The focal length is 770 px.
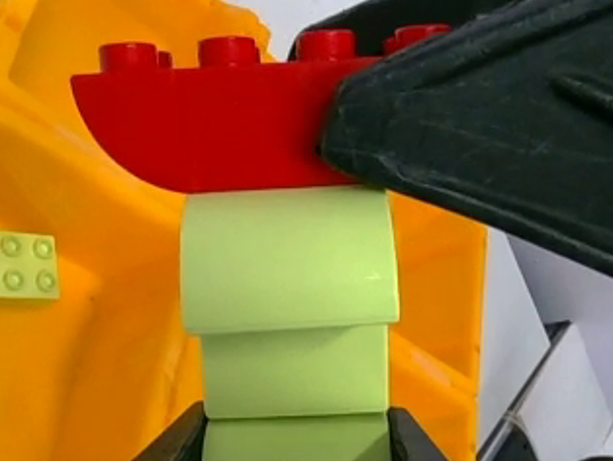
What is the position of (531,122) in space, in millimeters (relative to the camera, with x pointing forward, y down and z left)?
(117, -16, -34)

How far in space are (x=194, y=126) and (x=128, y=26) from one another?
38.6 centimetres

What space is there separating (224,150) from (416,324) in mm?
454

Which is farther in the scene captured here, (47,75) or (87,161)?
(47,75)

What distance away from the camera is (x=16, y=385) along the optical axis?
0.359 meters

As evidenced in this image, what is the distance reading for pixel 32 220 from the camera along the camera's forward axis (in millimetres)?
374

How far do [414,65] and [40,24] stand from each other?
36.7 cm

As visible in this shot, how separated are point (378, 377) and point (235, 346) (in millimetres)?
24

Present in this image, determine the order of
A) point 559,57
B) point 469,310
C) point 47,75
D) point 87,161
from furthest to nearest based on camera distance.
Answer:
point 469,310, point 47,75, point 87,161, point 559,57

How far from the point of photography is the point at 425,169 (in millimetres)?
118

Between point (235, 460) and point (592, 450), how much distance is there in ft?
2.480

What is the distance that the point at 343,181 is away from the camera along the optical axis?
0.404 feet

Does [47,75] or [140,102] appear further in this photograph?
[47,75]

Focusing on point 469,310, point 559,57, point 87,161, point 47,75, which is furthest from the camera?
point 469,310

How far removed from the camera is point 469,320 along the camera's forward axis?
0.534m

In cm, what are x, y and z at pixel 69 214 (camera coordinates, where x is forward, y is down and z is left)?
(36.5, -0.7, 11.0)

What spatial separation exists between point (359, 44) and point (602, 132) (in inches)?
2.05

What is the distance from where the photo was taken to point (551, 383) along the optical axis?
753mm

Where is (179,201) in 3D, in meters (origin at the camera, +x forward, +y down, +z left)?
(0.367, -0.013, 0.060)

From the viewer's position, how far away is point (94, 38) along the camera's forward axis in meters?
0.457

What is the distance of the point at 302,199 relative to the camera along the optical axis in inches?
4.76

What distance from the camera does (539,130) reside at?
11.7 centimetres
